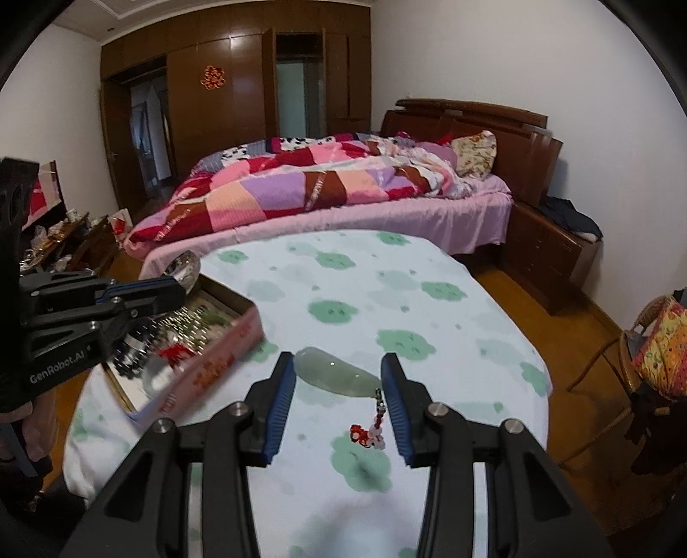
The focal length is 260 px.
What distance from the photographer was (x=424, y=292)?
36.4 centimetres

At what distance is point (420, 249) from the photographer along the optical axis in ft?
1.488

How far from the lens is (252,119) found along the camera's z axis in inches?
101.21

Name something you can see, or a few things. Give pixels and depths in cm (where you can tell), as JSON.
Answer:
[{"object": "pale green jade pendant", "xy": [335, 376], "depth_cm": 11.6}, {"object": "bed", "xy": [322, 189], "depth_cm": 99.6}, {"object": "red tassel", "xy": [362, 434]}]

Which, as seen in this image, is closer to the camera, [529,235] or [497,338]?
[497,338]

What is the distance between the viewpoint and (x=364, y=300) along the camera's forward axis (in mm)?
359

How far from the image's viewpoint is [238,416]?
7.2 cm

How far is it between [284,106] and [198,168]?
2425 mm

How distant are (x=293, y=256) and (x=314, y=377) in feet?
1.160

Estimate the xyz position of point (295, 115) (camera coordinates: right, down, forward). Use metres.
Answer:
(-0.605, -2.664, 3.274)

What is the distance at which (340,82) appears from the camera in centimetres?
253.2

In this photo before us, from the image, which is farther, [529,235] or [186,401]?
[529,235]

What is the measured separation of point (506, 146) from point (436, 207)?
0.824 metres

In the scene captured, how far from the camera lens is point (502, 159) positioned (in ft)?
4.162

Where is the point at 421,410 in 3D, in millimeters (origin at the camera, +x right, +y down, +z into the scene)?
(28, 38, 77)

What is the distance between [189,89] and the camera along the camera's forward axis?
200.6 centimetres

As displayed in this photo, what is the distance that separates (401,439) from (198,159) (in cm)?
350.1

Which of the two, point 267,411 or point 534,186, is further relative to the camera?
point 534,186
